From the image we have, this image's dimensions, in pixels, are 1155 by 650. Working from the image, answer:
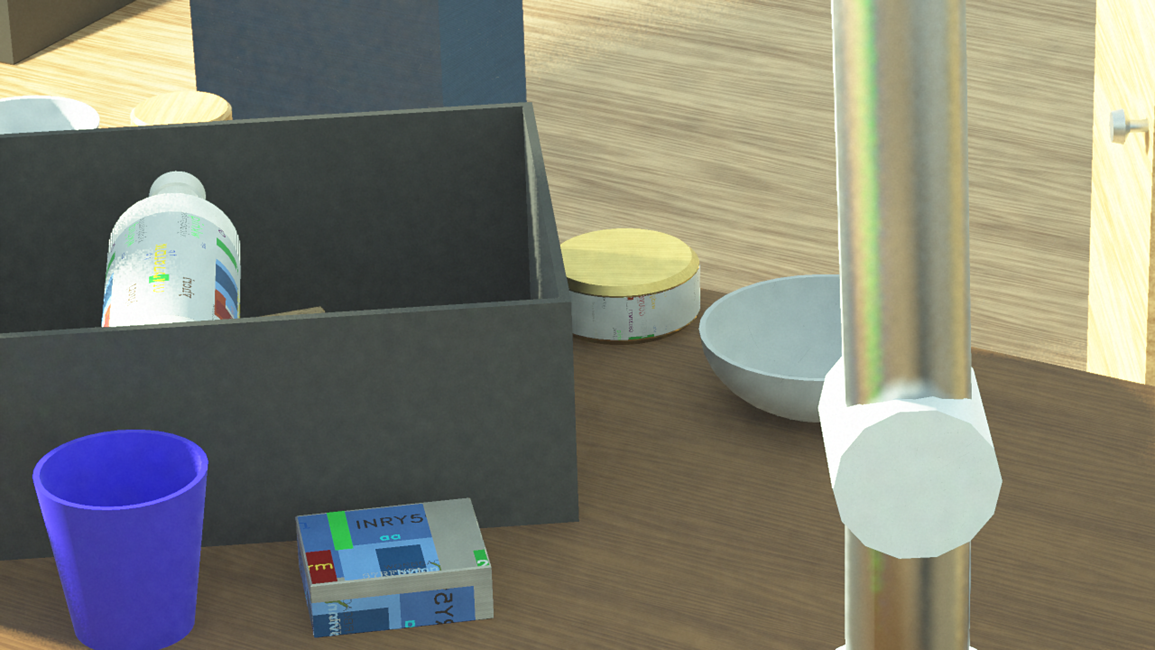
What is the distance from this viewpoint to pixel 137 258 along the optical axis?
1.968 metres

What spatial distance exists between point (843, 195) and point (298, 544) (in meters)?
0.406

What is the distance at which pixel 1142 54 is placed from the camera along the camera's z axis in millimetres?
3023

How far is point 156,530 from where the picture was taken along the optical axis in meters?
1.798

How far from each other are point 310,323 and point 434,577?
140 millimetres

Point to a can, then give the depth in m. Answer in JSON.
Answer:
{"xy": [631, 285], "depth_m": 2.104}

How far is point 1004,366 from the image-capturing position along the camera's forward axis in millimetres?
2079

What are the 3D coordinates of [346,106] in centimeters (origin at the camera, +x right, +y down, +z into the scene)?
(-21.2, -20.1, 358.4)

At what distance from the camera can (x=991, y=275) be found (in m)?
3.844

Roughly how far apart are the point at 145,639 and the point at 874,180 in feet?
1.479

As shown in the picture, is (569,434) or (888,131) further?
(569,434)

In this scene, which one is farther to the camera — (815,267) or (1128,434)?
(815,267)

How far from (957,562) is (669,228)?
7.576ft

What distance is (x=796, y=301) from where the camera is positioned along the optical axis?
2093 mm

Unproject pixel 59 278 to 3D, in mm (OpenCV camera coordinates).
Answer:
(-283, -25, 2135)

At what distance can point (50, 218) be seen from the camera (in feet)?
6.954

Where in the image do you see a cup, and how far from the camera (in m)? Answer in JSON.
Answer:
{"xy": [126, 534], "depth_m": 1.793}

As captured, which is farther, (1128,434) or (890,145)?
(1128,434)

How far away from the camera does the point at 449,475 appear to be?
191.9 centimetres
